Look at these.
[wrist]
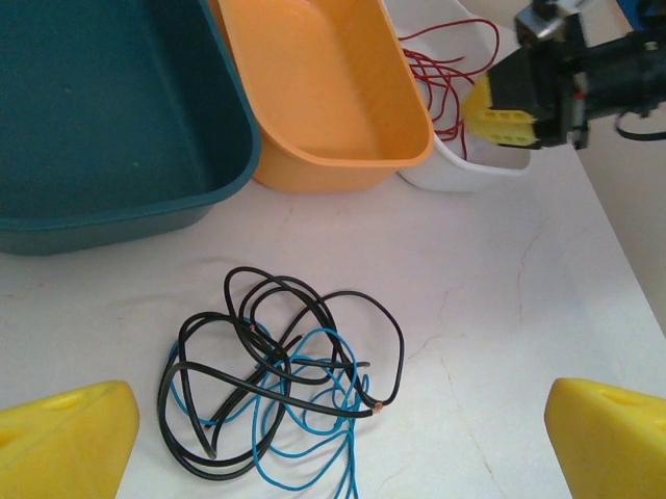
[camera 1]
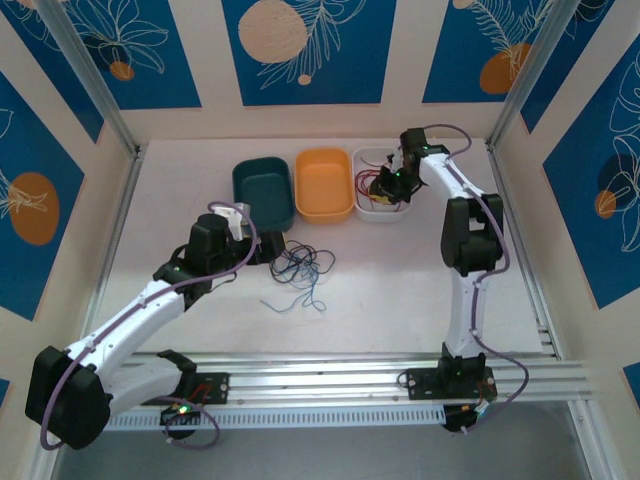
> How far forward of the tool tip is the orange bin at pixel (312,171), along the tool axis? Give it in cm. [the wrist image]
20.3
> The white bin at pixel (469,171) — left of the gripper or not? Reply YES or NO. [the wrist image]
NO.
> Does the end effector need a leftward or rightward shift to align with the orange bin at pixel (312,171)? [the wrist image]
left
